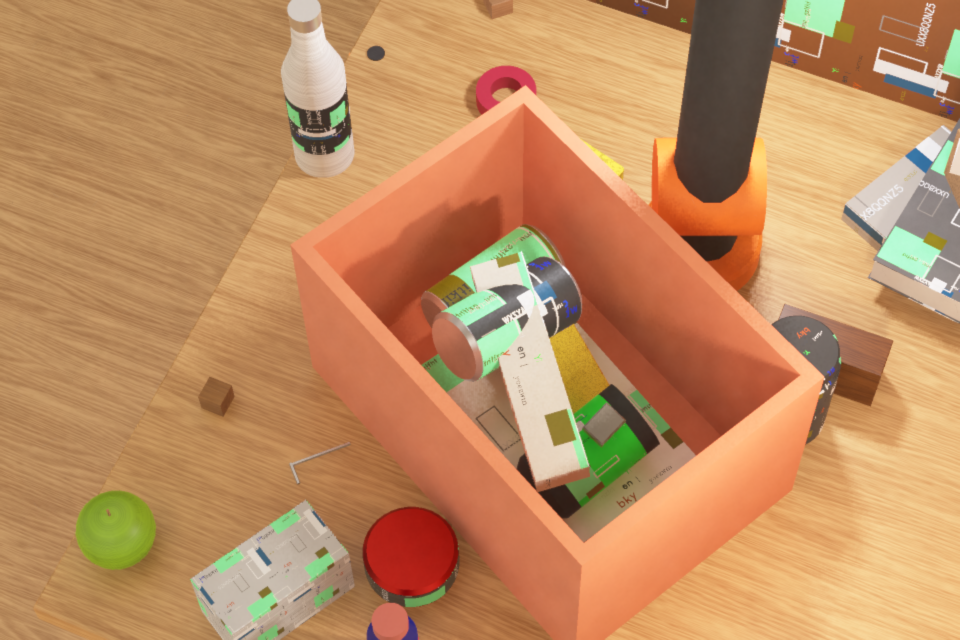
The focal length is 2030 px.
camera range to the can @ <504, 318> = 1.71 m.
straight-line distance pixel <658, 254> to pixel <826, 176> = 0.34 m.
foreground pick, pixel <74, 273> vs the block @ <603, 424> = The block @ <603, 424>.
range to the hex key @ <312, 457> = 1.86 m.
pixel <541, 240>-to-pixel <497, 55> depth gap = 0.28 m.
